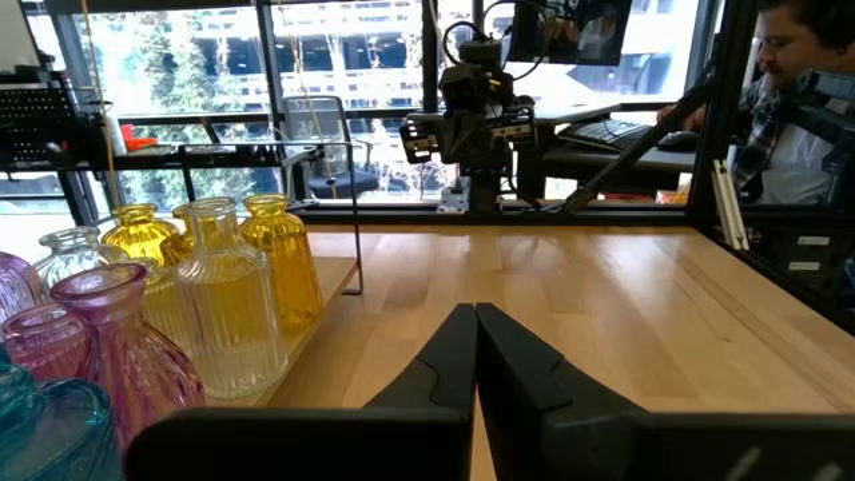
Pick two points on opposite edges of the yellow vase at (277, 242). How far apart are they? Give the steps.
Real span ≈ 11.2 cm
Edges: (256, 195), (313, 319)
Span in the image = √((313 - 256)² + (319 - 195)²) = 136 px
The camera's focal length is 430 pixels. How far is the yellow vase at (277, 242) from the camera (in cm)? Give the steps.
Distance from the camera = focal length × real span / span in the image = 430 × 11.2 / 136 = 35.4 cm
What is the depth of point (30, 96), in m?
1.781
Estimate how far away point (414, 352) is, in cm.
40.0
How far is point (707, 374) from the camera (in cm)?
35.8
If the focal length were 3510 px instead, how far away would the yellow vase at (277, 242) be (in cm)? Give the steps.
Distance from the camera = focal length × real span / span in the image = 3510 × 11.2 / 136 = 289.1 cm
